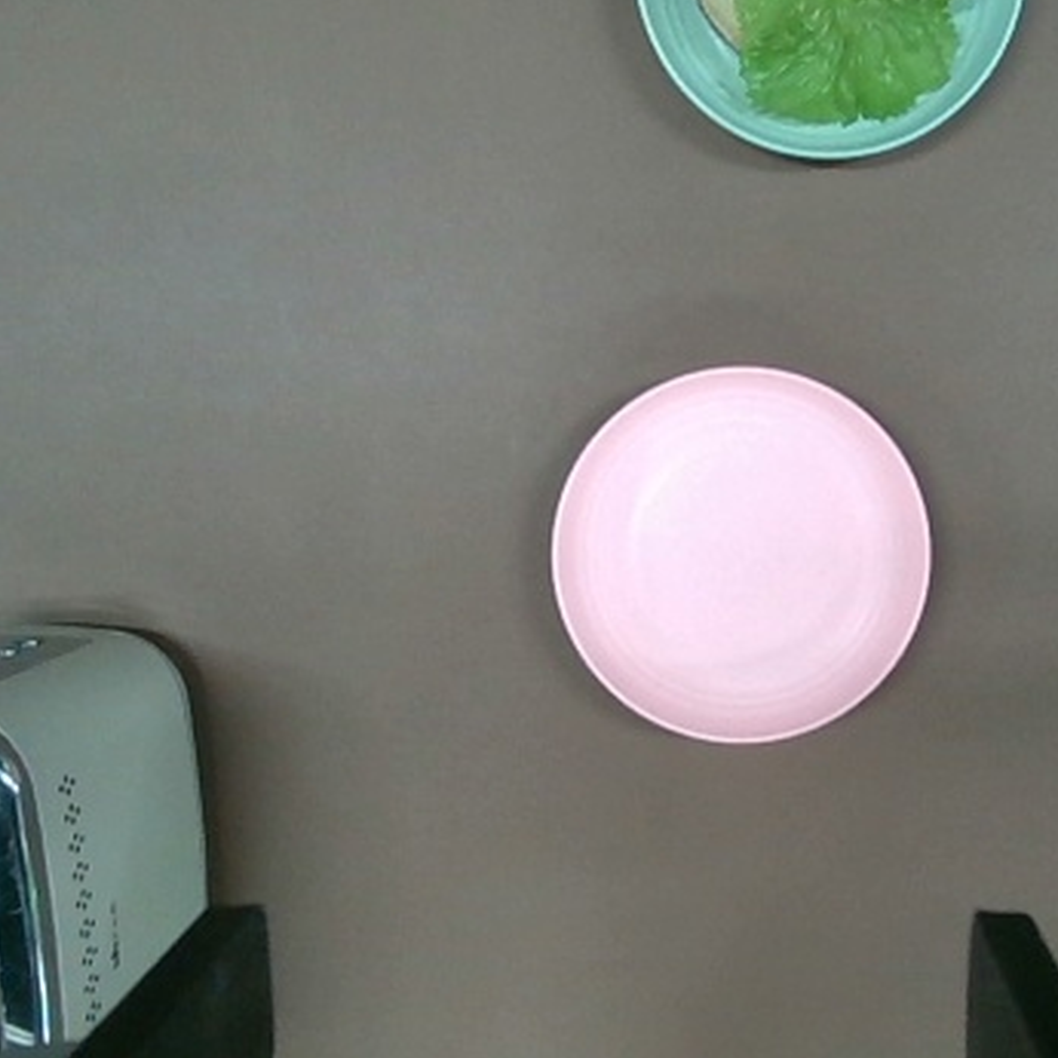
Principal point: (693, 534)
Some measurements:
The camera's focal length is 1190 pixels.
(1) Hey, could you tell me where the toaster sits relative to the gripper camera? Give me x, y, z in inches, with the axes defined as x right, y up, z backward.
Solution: (-11.3, -3.8, -19.4)
